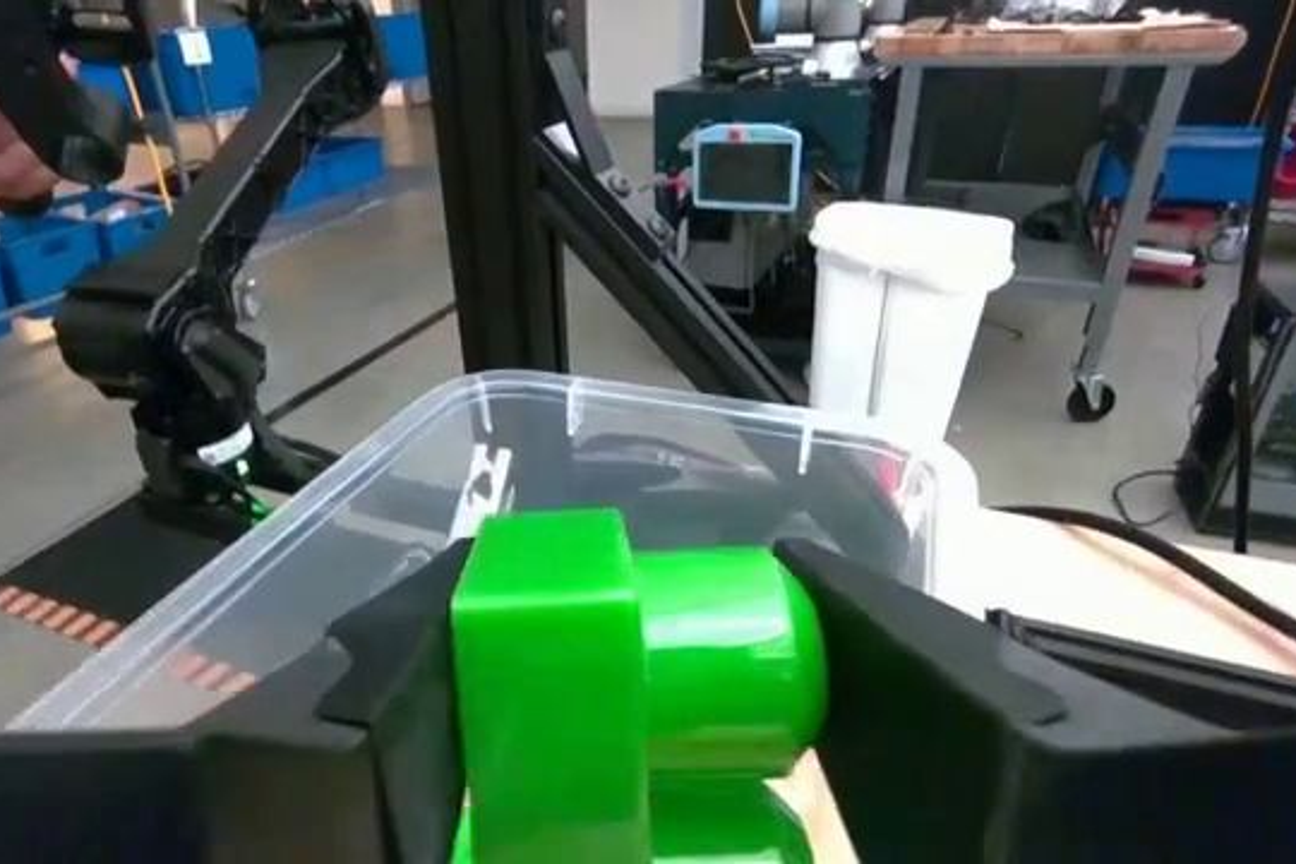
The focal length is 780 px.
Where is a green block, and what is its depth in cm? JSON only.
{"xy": [548, 608], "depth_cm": 7.6}
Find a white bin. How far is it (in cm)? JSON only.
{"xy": [915, 262], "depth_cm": 177.6}
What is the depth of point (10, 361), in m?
2.84
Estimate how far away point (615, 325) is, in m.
2.80
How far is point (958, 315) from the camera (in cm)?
181.7
